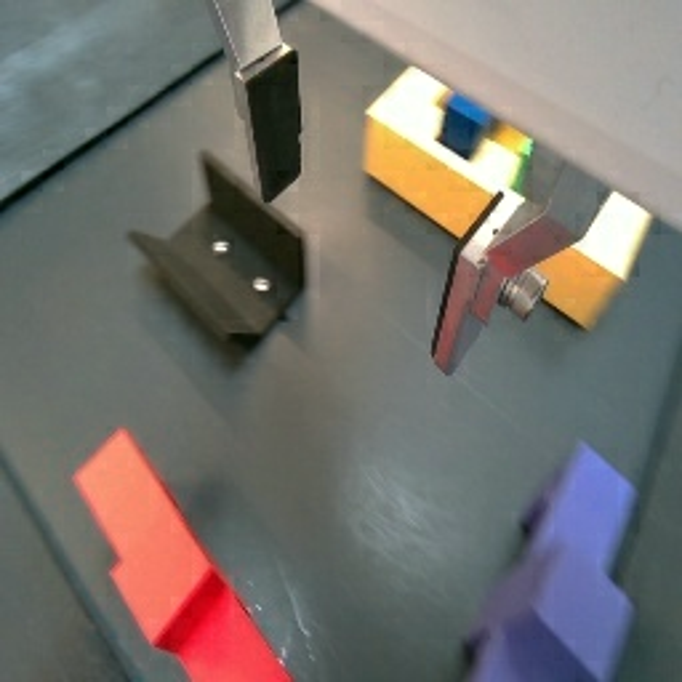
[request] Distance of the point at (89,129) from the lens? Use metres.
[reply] The point at (89,129) sits about 0.439 m away.
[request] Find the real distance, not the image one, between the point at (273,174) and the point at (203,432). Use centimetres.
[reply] I'd say 17.9 cm.
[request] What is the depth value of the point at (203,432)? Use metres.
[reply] It's roughly 0.304 m from the lens.
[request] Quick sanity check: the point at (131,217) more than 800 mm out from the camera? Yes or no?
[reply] no
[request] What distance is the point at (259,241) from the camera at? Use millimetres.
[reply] 362 mm or so.
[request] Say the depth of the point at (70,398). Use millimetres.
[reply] The depth is 314 mm.
